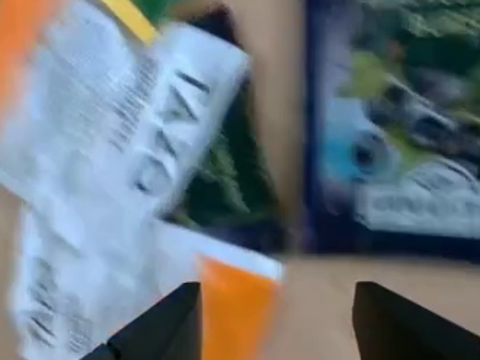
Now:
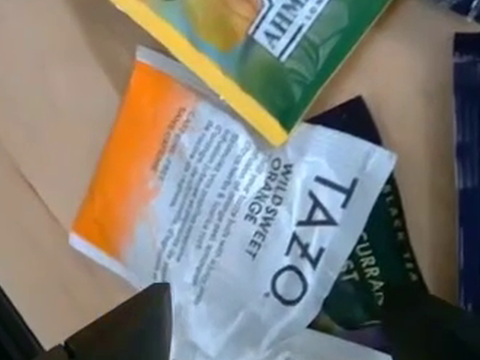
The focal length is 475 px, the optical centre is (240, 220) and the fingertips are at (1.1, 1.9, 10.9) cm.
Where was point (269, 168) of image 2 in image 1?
[137, 64]
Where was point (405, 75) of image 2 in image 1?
out of view
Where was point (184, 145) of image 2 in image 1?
[55, 37]
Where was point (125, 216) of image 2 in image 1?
out of view
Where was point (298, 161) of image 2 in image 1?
[165, 58]
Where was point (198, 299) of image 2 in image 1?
[64, 192]
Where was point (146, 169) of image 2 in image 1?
[17, 61]
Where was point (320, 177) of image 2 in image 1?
[184, 74]
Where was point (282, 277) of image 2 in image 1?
[146, 170]
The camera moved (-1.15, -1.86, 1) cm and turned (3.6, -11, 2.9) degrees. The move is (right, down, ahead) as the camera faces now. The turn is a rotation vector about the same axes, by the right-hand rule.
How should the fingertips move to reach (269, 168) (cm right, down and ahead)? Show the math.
Same point in image 1: (137, 64)
Lens distortion: small
Corrected for the turn = (137, 64) rotated by (-3.6, 11, -2.9) degrees = (224, 103)
Shift in y = 103 - 168 = -65 px
Pixels from centre = 103 - 220 = -117 px
Depth = (focal length * move down - pixels from centre * move ahead) / shift = (475 * (-1.86) - (-117) * 1) / (-65) = (-883.5 - (-117)) / (-65) = -766.5 / (-65) = 11.8 cm
Right of the camera = (x - centre x) * depth / focal length = (269 - 240) * 11.8 / 475 = 0.7 cm
Down from the camera = (y - centre y) * depth / focal length = (168 - 220) * 11.8 / 475 = -1.3 cm
From the fingertips = (right, down, depth) - fingertips = (0.7, -1.3, 11.8) - (1.1, 1.9, 10.9) = (-0.4, -3.2, 0.9) cm
Is that point where the fingertips would close? no
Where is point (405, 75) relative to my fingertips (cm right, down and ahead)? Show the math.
Same point in image 1: out of view, so can't triangulate
Estimated depth ≈ 10.4 cm
Right of the camera = (x - centre x) * depth / focal length = (405 - 240) * 10.4 / 475 = 3.6 cm
Down from the camera = (y - centre y) * depth / focal length = (75 - 220) * 10.4 / 475 = -3.2 cm
From the fingertips = (right, down, depth) - fingertips = (3.6, -3.2, 10.4) - (1.1, 1.9, 10.9) = (2.5, -5.1, -0.5) cm
Is that point where the fingertips would close? no
